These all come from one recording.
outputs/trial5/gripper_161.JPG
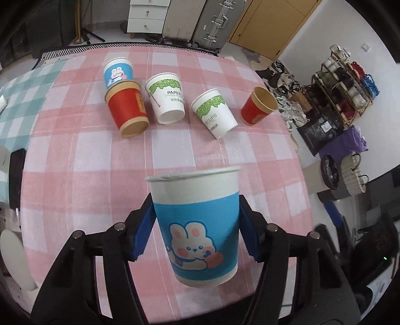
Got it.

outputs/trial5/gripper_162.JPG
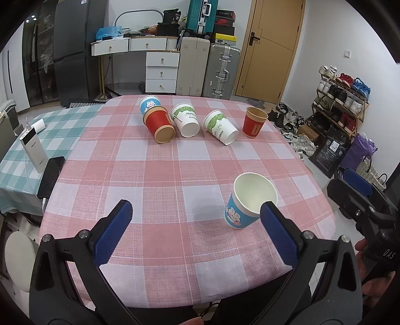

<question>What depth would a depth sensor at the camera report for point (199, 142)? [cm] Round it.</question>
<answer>approximately 42 cm</answer>
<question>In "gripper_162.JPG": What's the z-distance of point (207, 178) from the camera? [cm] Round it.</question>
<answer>approximately 33 cm</answer>
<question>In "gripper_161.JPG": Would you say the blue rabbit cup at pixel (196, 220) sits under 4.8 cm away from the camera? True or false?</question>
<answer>false</answer>
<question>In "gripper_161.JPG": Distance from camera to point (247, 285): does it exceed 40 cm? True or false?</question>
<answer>false</answer>
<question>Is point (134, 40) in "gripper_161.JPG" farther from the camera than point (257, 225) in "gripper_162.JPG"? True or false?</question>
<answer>true</answer>
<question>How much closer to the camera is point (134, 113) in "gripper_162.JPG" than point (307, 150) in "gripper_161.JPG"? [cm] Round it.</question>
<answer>81 cm</answer>
